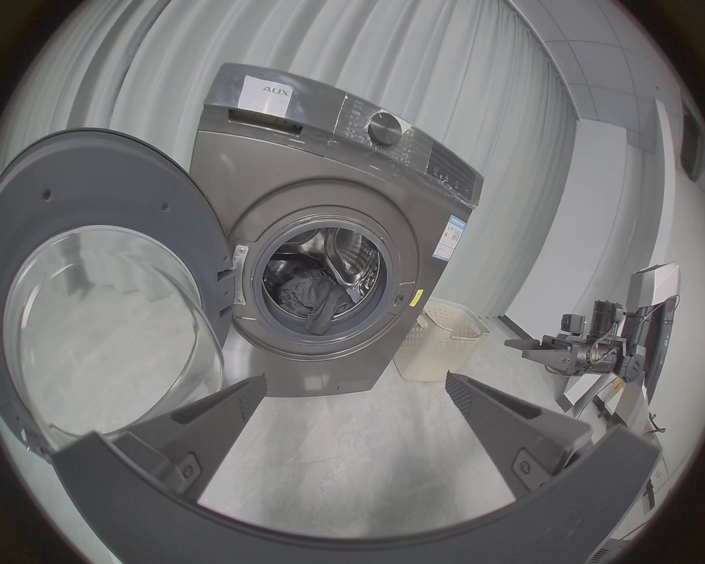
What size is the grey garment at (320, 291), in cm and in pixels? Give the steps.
Actual span ≈ 13.9 cm
Endpoints: (299, 313), (333, 279)
Span in the image = √((333 − 299)² + (313 − 279)²) = 48 px
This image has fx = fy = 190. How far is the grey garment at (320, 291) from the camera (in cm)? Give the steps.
Distance from the camera = focal length × actual span / span in the image = 190 × 13.9 / 48 = 55.0 cm
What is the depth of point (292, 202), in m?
0.307
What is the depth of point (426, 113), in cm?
68.5
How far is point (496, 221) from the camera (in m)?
1.160
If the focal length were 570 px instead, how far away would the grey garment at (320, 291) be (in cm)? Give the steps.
Distance from the camera = focal length × actual span / span in the image = 570 × 13.9 / 48 = 165.1 cm
